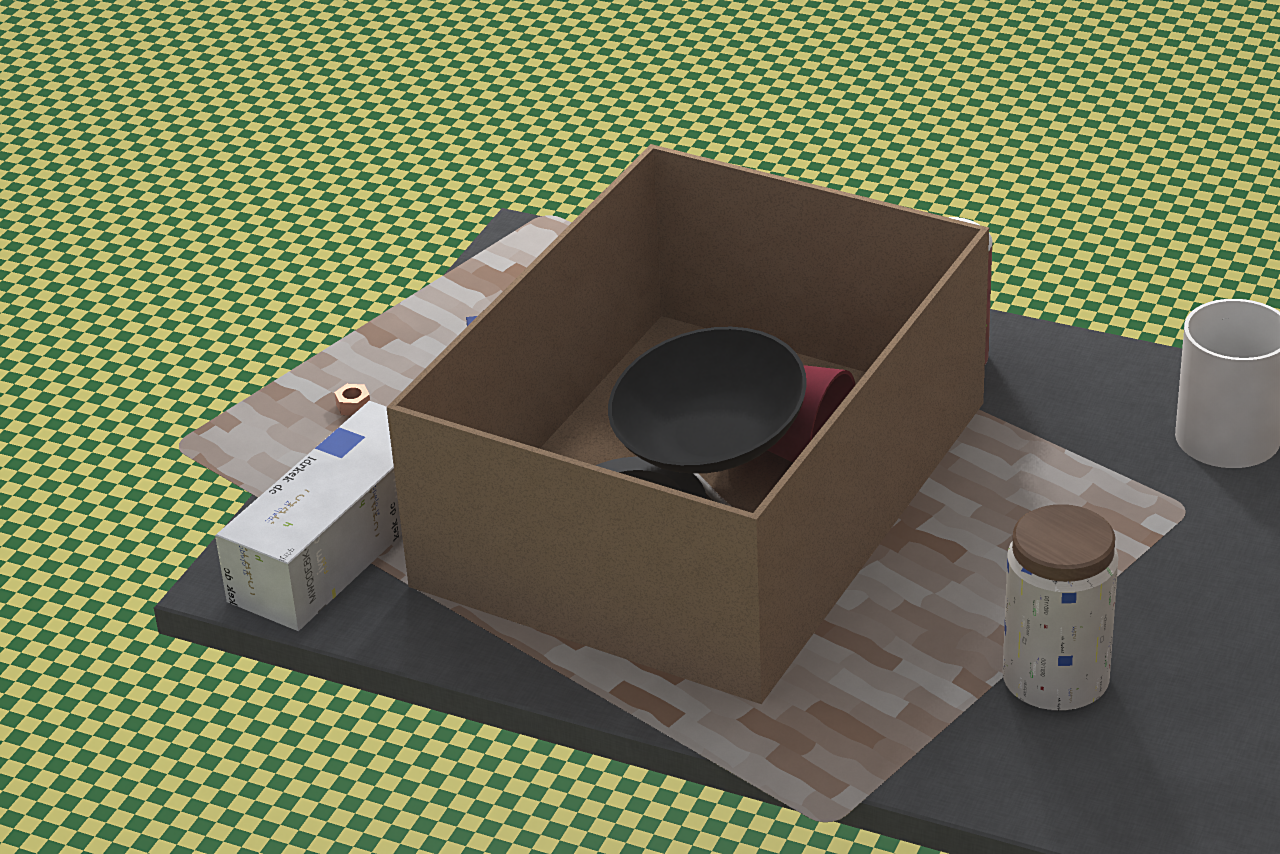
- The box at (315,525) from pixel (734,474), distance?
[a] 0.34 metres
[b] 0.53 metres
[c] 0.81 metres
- [a]
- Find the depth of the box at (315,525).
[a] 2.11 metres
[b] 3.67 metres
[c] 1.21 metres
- [a]
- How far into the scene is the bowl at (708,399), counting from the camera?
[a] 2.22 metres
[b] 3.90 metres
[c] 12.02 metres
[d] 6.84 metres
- [a]
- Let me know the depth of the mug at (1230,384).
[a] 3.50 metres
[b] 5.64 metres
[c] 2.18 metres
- [c]
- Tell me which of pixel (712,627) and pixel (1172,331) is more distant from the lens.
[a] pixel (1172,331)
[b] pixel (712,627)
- [a]
